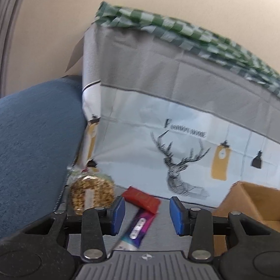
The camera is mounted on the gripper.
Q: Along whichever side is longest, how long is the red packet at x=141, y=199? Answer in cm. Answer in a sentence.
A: I'd say 8.0 centimeters.
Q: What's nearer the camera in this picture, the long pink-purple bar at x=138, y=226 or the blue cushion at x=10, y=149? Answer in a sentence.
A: The blue cushion is closer.
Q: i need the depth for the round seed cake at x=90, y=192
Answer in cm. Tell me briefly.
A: 28.8 centimeters from the camera.
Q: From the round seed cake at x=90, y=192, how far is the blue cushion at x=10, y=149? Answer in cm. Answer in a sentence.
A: I get 15.6 centimeters.
